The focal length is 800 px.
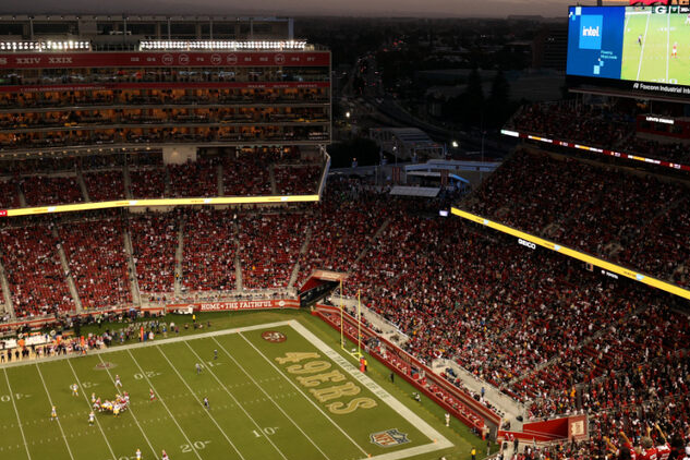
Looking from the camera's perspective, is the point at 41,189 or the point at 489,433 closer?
the point at 489,433

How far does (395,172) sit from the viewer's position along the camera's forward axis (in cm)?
5818

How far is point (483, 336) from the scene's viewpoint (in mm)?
37289

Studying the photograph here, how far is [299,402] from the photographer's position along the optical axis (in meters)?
34.7

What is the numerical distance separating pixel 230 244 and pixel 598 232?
22.8 metres

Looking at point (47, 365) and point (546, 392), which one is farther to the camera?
point (47, 365)

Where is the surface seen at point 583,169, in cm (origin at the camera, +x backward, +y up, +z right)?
(-4393, 336, 1327)

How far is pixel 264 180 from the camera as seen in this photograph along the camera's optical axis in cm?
5344

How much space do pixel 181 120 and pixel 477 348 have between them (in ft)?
89.1

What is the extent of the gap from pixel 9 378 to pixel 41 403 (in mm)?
3646

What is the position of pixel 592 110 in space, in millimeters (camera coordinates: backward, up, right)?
(-45931, 6947, 14402)

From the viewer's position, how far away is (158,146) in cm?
5267

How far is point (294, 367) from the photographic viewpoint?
126 feet

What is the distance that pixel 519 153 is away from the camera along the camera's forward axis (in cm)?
4896

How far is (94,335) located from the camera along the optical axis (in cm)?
4199

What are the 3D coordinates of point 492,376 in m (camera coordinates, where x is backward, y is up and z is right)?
(-34.13, -6.28, 6.31)

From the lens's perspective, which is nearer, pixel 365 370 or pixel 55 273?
pixel 365 370

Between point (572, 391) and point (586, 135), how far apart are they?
17428 mm

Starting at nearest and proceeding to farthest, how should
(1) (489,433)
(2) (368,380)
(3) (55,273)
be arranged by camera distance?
1. (1) (489,433)
2. (2) (368,380)
3. (3) (55,273)

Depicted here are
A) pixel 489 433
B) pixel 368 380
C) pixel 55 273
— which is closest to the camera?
pixel 489 433

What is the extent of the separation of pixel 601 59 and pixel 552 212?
27.1ft

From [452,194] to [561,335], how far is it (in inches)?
824

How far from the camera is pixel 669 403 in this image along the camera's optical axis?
28593 mm
